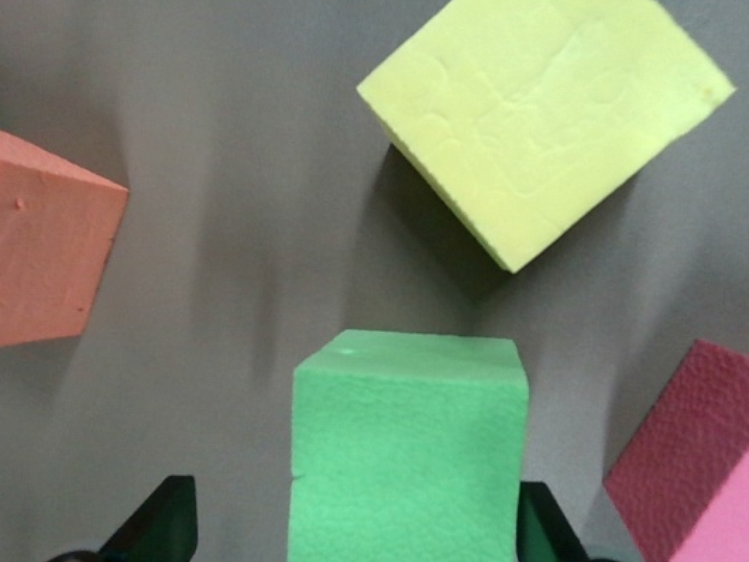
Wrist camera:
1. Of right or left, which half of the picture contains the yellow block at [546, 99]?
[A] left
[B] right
[B]
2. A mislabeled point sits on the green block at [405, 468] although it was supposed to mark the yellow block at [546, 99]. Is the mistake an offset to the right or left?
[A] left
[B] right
[A]
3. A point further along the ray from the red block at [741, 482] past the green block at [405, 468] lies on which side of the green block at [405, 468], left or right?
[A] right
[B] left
[B]
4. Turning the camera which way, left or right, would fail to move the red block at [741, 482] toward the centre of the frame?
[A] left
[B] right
[A]
